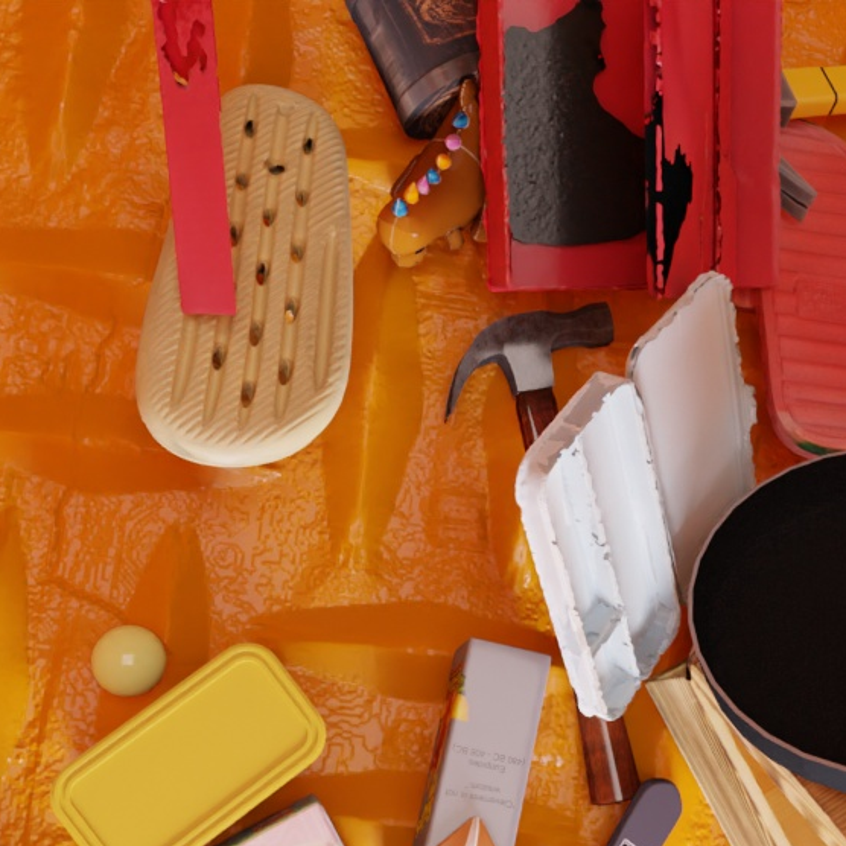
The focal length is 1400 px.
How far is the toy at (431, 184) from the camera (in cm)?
81.5
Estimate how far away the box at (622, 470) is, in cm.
77.2
